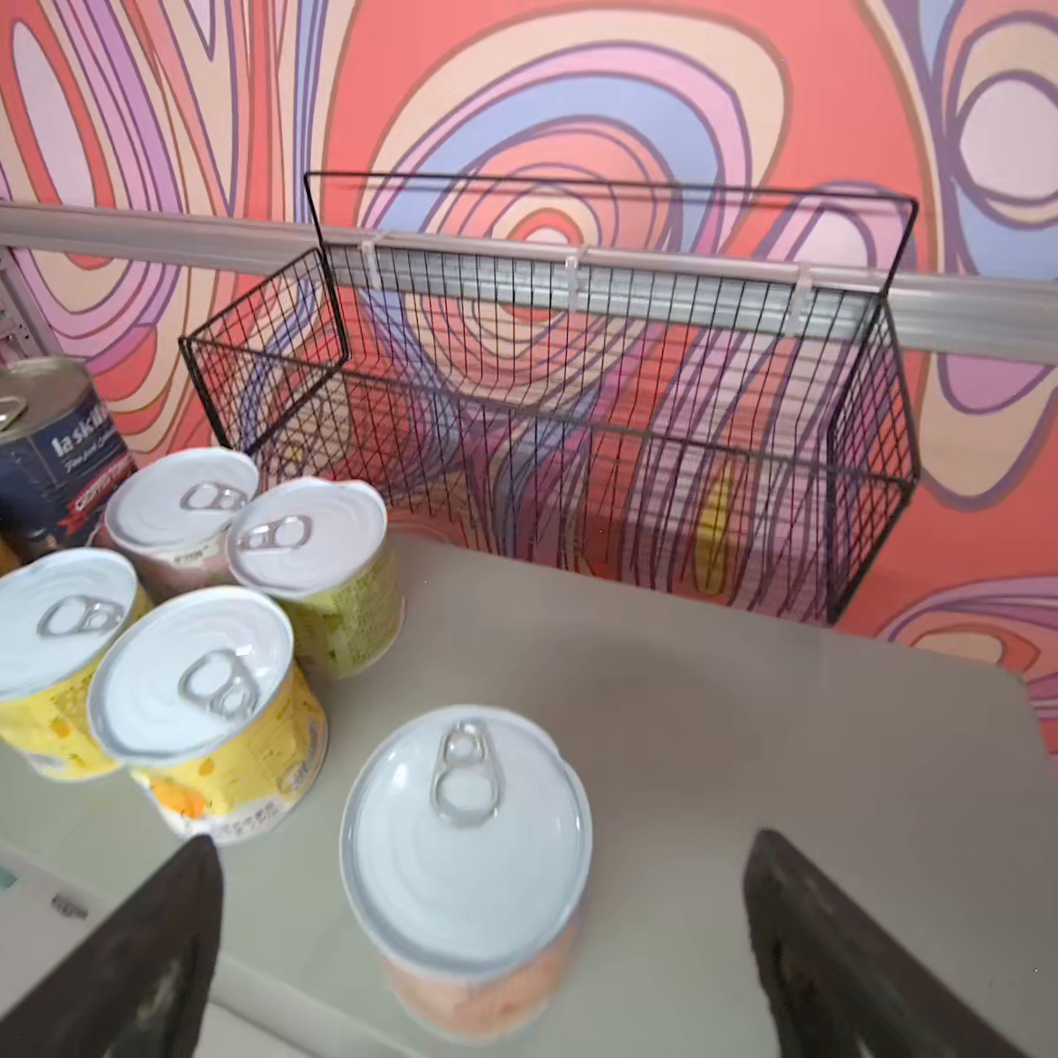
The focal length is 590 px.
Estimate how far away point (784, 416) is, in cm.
43.0
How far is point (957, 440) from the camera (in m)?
0.392
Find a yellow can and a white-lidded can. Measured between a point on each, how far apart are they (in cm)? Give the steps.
Yellow can: at (34, 633), depth ≈ 24.6 cm
White-lidded can: at (469, 806), depth ≈ 18.4 cm
Offset across the image ≈ 18.5 cm
Depth offset = 24.6 − 18.4 = 6.2 cm
Total distance = √(offset across the image² + depth offset²) = √(18.5² + 6.2²) = 19.5 cm
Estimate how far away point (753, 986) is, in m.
0.196
